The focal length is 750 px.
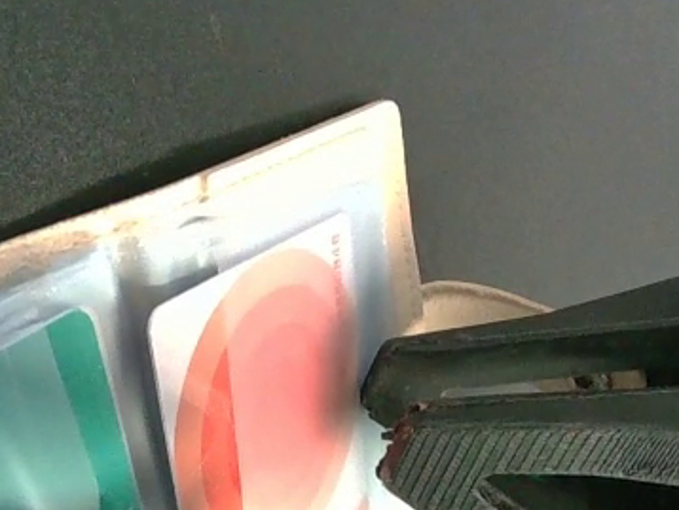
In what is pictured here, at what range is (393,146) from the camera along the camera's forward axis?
0.15 meters

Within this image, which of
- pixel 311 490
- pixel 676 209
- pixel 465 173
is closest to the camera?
pixel 311 490

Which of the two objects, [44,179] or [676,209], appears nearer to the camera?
[44,179]

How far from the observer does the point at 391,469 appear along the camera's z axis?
123mm

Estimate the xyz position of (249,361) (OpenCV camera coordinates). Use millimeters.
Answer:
(-13, 16, 108)

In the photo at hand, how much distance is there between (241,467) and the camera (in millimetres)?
108

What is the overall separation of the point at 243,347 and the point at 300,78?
4.8 centimetres

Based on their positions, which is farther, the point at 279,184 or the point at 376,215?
the point at 376,215

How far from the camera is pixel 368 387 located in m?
0.14

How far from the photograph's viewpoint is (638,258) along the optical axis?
34.4 centimetres

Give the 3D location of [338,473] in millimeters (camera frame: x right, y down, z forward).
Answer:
(0, 40, 135)

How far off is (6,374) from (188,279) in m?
0.03

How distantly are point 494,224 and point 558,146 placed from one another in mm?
51

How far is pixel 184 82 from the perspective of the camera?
105mm

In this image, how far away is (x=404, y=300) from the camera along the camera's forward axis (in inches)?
6.03

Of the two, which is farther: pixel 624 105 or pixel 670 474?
pixel 624 105

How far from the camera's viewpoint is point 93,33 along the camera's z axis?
91 millimetres

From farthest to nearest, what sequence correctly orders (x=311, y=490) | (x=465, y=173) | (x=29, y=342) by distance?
(x=465, y=173)
(x=311, y=490)
(x=29, y=342)

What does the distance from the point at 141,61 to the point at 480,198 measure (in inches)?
4.51

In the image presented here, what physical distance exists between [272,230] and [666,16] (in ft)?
0.93

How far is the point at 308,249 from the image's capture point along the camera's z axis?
12.0 centimetres

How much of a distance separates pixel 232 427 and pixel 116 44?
5.4cm

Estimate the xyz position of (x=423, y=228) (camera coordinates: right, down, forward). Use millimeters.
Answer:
(18, -6, 170)
